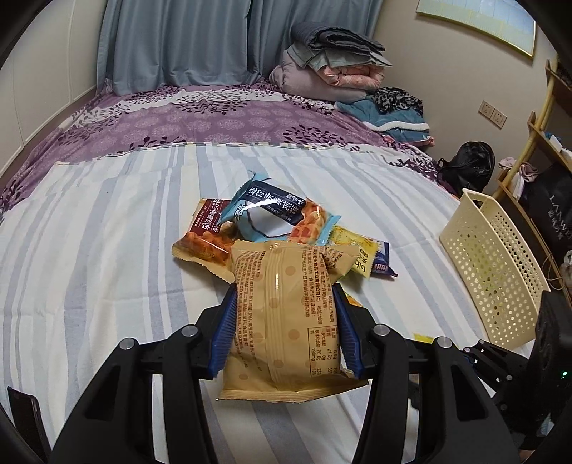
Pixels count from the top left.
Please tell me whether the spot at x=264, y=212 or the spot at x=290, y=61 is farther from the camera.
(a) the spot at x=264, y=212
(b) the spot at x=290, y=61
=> b
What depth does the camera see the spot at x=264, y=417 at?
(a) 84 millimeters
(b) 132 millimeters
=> b
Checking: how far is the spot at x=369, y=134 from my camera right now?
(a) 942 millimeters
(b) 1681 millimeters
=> a
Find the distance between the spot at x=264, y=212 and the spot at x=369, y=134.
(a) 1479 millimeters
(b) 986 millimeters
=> b
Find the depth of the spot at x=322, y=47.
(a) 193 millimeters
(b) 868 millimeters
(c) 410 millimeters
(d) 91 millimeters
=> b
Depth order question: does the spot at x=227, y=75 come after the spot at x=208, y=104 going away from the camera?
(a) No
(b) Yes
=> b
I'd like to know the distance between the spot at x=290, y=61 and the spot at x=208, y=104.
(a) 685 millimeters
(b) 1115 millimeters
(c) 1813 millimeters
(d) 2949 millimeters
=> a
